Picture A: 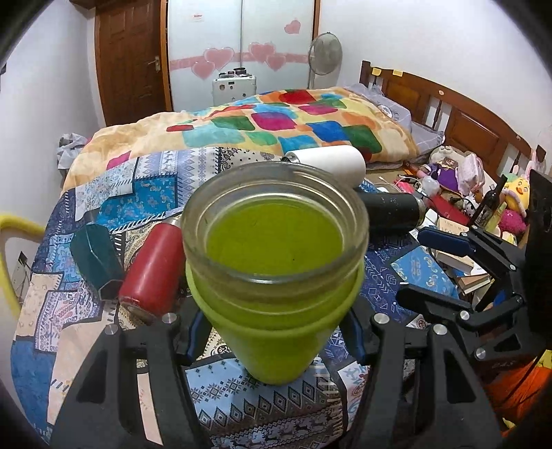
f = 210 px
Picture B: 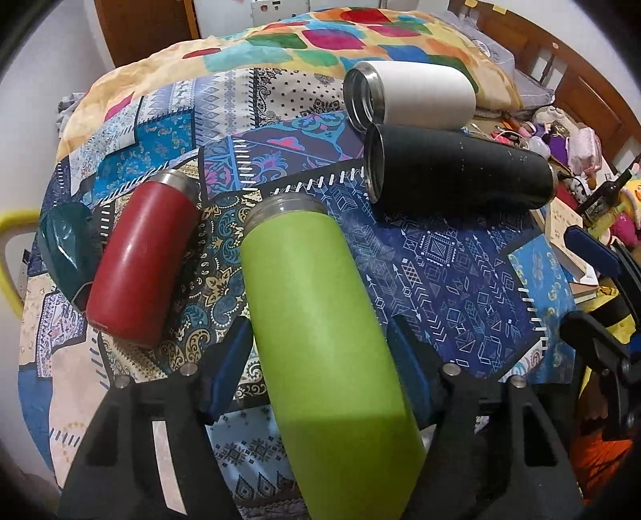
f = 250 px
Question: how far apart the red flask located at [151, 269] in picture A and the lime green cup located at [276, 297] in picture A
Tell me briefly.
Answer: Roughly 7.3 inches in a straight line.

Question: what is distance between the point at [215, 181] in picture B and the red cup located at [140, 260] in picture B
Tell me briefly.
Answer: It comes to 4.5 inches.

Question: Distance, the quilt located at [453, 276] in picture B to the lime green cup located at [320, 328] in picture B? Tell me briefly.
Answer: Around 4.9 inches.

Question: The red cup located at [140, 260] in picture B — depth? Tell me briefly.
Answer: 4.8 inches or so.

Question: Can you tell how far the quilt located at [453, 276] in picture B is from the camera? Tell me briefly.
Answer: 6.5 inches.

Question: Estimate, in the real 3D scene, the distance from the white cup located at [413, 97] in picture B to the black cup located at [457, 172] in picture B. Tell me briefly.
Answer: 3.6 inches

